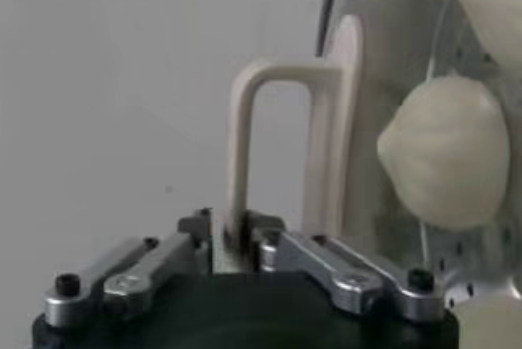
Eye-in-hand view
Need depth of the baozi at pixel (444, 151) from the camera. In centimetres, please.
24.8 centimetres

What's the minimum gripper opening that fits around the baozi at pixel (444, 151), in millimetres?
57 millimetres

